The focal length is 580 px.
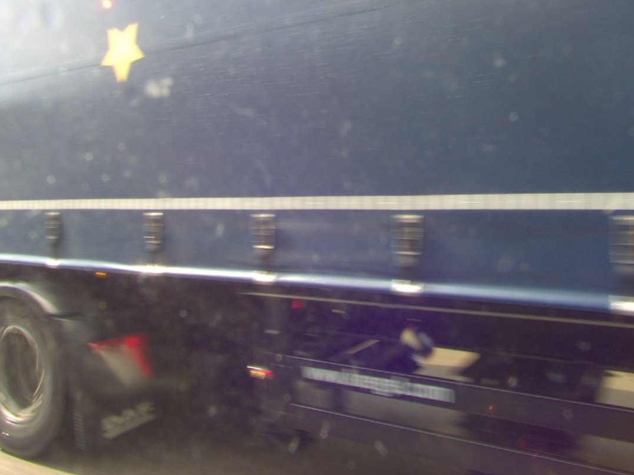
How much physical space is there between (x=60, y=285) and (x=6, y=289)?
61 centimetres

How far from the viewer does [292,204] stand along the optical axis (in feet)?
7.57

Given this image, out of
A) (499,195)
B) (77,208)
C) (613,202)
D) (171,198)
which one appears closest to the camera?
(613,202)

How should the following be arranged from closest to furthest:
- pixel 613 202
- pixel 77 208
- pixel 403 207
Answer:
pixel 613 202 < pixel 403 207 < pixel 77 208

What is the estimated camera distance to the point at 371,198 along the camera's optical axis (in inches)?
83.2

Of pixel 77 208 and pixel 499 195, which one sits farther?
pixel 77 208

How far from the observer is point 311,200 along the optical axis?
7.38 ft

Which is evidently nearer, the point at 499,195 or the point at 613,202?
the point at 613,202

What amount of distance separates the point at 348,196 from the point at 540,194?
0.68m

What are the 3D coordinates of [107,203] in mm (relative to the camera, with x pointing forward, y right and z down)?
(2974, -1098, -173)

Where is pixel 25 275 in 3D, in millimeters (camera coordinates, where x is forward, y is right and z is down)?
(4407, -2254, 274)

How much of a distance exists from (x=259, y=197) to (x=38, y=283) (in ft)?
8.44

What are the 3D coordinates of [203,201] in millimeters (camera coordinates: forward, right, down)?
(2538, -506, -156)

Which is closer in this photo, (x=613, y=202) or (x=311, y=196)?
(x=613, y=202)

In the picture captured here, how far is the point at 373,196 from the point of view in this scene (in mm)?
2120

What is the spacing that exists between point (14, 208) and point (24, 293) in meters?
0.63

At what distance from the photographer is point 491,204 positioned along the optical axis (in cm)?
193

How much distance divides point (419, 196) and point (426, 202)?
0.04m

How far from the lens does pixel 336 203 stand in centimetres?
220

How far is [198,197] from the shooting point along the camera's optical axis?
2.57 m

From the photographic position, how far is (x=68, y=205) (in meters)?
3.14

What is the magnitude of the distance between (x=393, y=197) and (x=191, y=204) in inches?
38.9

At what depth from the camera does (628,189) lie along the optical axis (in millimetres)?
1666
